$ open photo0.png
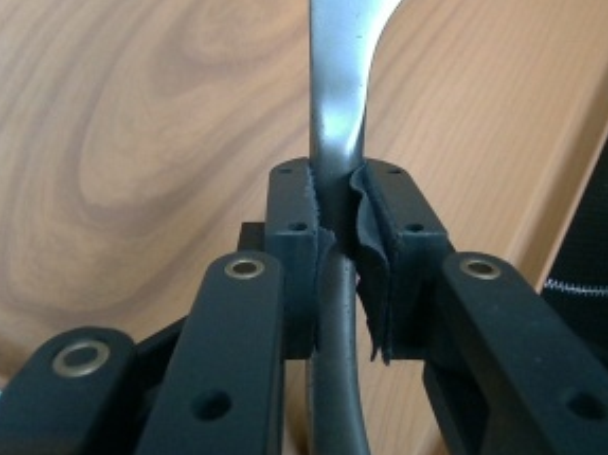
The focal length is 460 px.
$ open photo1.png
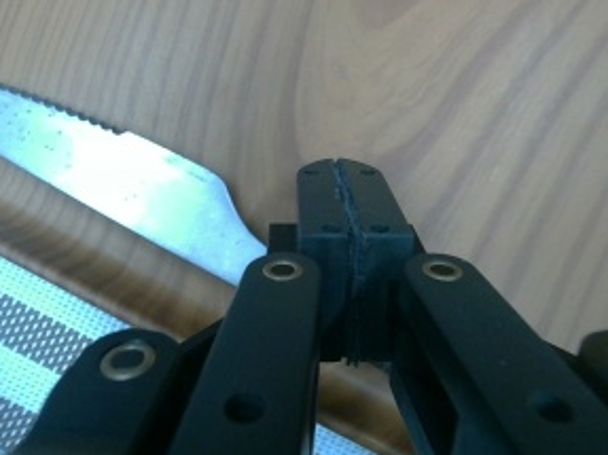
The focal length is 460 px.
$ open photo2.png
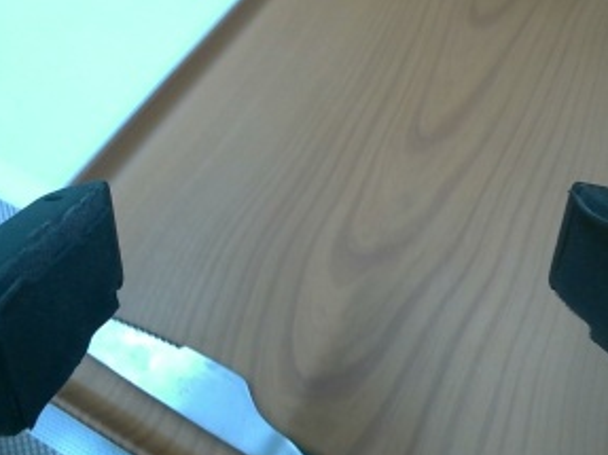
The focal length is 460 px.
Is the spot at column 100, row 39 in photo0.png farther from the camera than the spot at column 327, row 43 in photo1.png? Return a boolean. true
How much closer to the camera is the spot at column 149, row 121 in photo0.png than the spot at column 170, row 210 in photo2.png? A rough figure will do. 63 mm
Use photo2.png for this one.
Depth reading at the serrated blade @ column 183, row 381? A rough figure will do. about 165 mm
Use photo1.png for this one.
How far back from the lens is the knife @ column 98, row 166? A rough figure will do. about 109 mm
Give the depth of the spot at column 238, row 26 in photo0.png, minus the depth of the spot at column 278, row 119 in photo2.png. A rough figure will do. -76 mm
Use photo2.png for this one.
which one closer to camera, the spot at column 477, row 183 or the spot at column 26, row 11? the spot at column 477, row 183
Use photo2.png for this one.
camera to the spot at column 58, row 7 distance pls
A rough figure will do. about 268 mm
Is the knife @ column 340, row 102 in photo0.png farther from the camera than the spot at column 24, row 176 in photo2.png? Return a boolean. false
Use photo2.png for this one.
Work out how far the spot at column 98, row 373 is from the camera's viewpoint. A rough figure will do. about 166 mm
